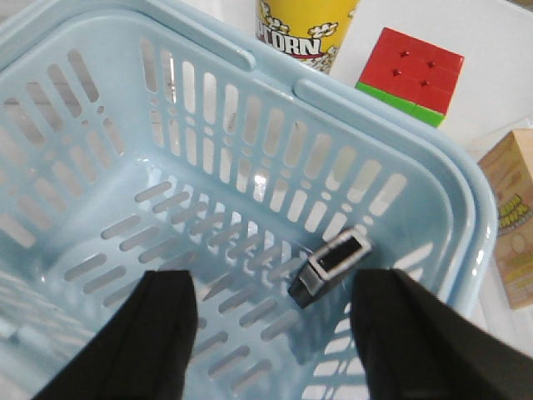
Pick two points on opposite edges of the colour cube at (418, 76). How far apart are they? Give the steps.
Actual size ≈ 8.6 cm
Opposite edges: (371, 54), (452, 93)
Size in the image = √((452 - 371)² + (93 - 54)²) = 90 px
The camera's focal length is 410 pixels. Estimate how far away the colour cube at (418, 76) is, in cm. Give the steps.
Depth = focal length × actual size / size in the image = 410 × 8.6 / 90 = 39.2 cm
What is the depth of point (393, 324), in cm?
9.0
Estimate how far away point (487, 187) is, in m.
0.235
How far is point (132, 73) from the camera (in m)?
0.334
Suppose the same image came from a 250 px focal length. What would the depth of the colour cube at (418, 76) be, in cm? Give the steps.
Depth = focal length × actual size / size in the image = 250 × 8.6 / 90 = 23.9 cm
